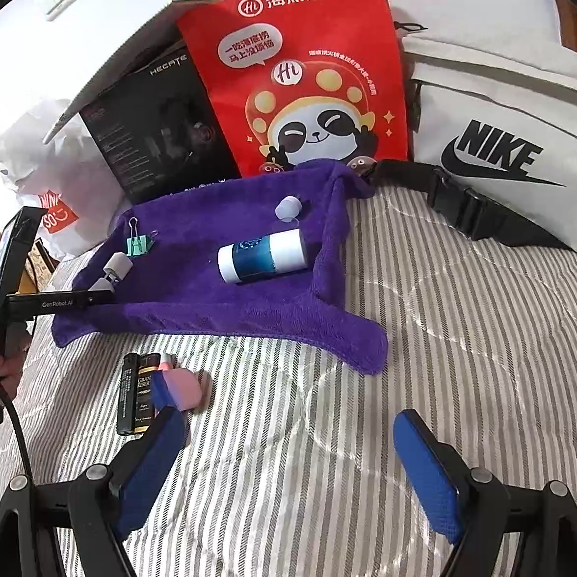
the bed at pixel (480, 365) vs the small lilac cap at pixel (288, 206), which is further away The small lilac cap
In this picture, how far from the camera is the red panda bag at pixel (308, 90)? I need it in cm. 26.0 cm
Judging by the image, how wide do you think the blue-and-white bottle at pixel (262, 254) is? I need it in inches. 1.4 in
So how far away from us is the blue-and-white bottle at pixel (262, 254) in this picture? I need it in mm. 249 mm
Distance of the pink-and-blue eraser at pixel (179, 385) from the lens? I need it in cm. 21.0 cm
